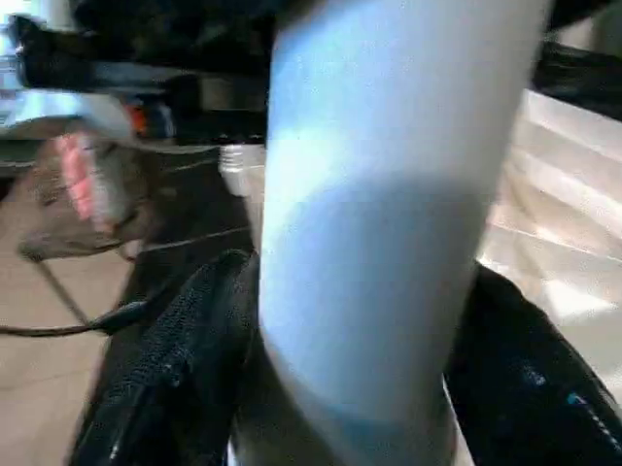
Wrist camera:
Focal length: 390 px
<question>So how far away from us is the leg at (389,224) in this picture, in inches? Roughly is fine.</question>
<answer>about 2 in</answer>
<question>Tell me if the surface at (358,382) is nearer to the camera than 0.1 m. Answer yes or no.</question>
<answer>yes</answer>
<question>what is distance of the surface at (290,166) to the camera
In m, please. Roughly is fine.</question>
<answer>about 0.06 m</answer>
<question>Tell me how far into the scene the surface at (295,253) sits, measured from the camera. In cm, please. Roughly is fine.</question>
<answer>about 6 cm</answer>
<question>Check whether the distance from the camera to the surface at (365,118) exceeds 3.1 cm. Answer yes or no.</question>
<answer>yes</answer>
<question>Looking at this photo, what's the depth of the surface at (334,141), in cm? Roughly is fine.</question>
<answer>about 6 cm</answer>
